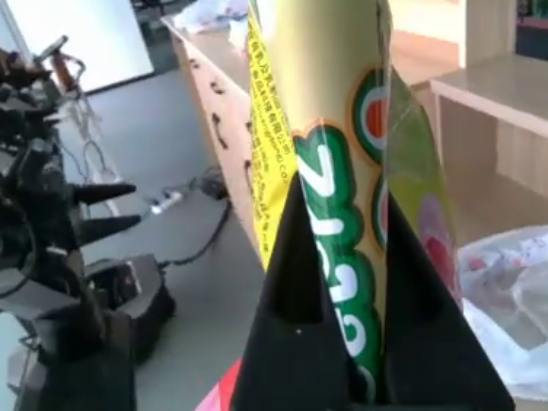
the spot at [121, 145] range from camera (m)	3.733
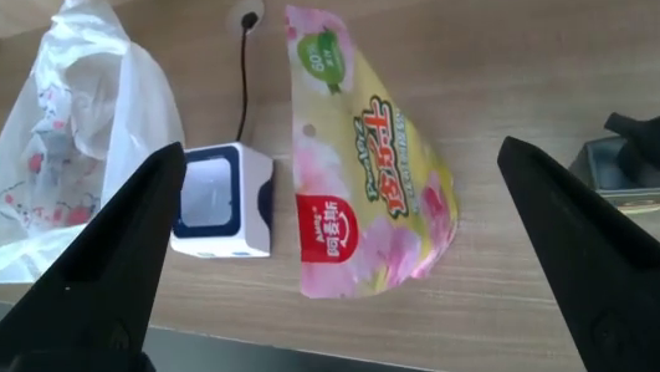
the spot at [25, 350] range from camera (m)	0.060
